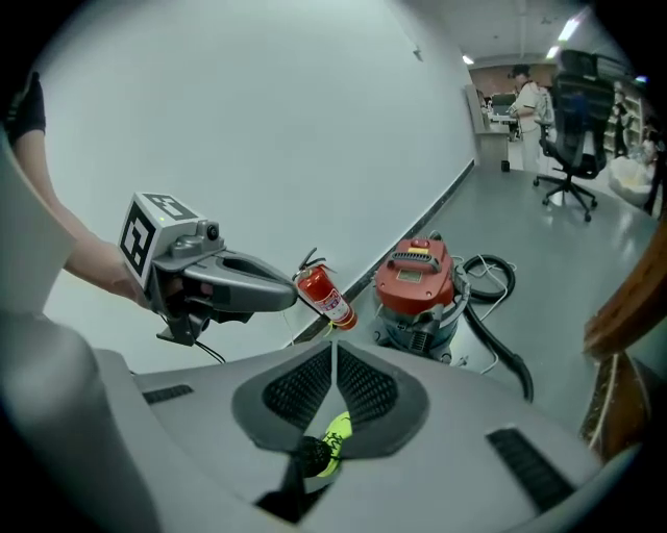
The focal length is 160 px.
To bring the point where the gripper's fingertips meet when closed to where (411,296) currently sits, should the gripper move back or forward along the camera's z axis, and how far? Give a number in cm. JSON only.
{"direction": "forward", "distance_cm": 24.2}

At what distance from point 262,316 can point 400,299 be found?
610 millimetres

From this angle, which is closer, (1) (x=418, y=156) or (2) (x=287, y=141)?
(2) (x=287, y=141)

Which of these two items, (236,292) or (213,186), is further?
(213,186)

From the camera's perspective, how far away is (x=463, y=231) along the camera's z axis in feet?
3.036

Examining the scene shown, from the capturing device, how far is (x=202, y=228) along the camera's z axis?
0.139m

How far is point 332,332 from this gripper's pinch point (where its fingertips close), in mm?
828

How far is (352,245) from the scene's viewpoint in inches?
32.17

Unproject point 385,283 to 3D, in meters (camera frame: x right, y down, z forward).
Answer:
(0.140, 0.052, 0.412)

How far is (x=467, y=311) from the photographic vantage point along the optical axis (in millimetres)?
578

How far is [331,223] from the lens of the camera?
711mm

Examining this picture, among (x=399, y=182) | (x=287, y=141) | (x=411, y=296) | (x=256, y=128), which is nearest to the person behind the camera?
(x=411, y=296)

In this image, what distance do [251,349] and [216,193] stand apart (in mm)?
731

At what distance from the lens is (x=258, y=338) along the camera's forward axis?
699 mm

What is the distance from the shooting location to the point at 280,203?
0.566 meters

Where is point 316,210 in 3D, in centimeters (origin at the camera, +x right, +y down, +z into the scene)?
(-7.5, -23.2, 65.1)

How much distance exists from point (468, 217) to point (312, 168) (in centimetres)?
123.0

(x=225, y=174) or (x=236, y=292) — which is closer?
(x=236, y=292)

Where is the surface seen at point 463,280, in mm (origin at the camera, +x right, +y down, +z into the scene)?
(386, 48, 387)

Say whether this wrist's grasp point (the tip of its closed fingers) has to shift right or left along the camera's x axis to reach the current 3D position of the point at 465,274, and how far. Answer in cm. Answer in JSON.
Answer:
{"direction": "right", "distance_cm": 41.9}

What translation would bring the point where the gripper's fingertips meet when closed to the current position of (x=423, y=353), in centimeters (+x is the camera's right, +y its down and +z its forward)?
(21.3, 15.1, 19.5)

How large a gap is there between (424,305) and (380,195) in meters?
0.674

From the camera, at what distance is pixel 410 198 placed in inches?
37.02

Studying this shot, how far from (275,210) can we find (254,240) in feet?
0.464

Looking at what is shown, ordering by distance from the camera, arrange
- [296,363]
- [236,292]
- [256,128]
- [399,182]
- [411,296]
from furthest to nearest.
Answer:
[399,182] → [256,128] → [411,296] → [236,292] → [296,363]

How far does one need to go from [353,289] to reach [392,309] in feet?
1.725

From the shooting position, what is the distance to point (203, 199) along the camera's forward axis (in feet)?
1.376
